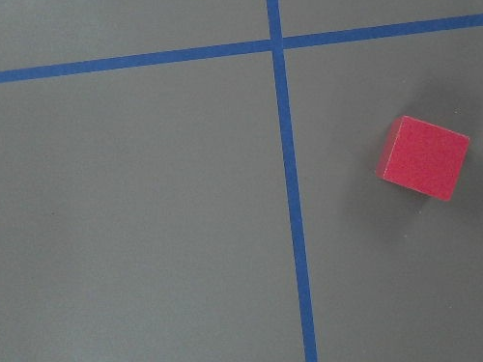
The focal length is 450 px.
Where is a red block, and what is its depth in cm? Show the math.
Position in the image: (424, 153)
Edge pixels: (412, 188), (433, 125)
Apparent size = sqrt((433 - 412)**2 + (188 - 125)**2) = 66 px
Real size ~ 4.9 cm
Distance from the camera = focal length * real size / apparent size = 450 * 4.9 / 66 = 33.4 cm
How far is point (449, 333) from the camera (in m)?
0.373
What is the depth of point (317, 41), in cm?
38.2
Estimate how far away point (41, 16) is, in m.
0.393
